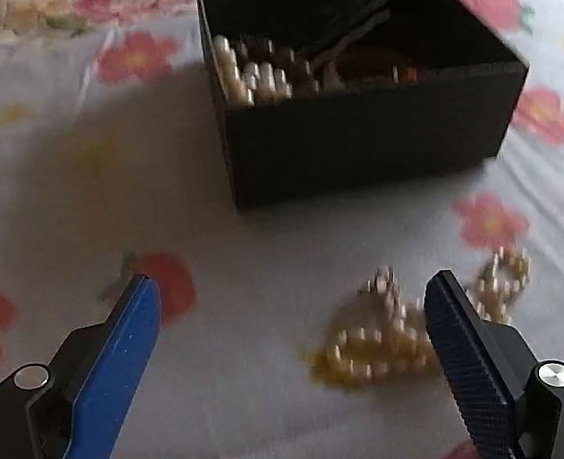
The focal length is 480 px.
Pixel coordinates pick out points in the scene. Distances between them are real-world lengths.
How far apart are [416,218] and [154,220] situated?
0.110m

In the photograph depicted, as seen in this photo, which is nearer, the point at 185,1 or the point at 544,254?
the point at 544,254

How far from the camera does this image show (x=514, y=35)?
0.300 meters

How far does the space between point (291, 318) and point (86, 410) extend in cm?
10.3

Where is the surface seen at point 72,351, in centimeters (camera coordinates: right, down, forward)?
(-4.0, 2.5, 8.5)

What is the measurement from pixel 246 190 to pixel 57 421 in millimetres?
130

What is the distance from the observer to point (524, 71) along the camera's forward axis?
172mm

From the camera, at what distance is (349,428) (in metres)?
0.145

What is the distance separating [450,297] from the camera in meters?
0.104

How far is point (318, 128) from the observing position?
171mm

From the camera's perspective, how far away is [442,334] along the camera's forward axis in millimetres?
106

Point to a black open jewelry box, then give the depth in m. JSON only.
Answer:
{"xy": [357, 87], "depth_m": 0.161}

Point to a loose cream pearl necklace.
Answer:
(396, 329)

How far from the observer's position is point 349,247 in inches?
7.45

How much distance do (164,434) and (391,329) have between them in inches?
3.33

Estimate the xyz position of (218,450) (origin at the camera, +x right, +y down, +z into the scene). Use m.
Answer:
(-0.020, 0.071, 0.141)

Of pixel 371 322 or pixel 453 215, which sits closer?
pixel 371 322

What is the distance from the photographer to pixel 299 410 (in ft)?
0.490

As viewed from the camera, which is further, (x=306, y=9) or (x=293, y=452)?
(x=306, y=9)
